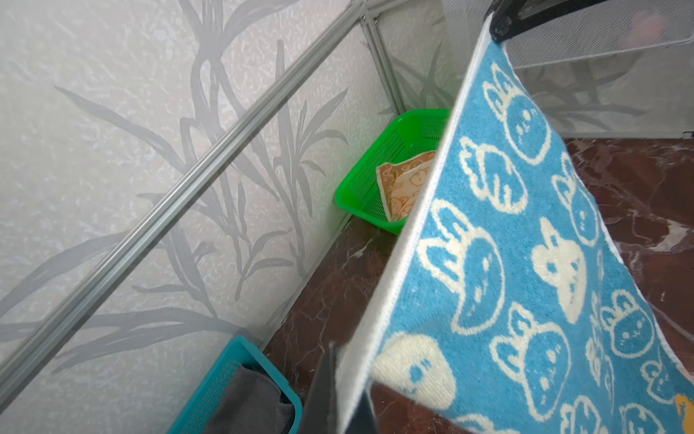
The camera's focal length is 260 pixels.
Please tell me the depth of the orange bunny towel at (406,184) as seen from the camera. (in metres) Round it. The camera is separated from the orange bunny towel at (406,184) by 0.72 metres.
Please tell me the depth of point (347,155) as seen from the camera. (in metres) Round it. The camera is separated from point (347,155) by 0.81 metres.
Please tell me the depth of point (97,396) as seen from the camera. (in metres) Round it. The camera is separated from point (97,396) by 0.47 metres.
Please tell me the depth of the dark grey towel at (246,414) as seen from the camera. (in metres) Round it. The camera is separated from the dark grey towel at (246,414) by 0.54 metres.
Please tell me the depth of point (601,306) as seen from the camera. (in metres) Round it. The camera is separated from point (601,306) by 0.24 metres.
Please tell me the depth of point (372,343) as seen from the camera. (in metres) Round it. The camera is separated from point (372,343) by 0.08 metres.
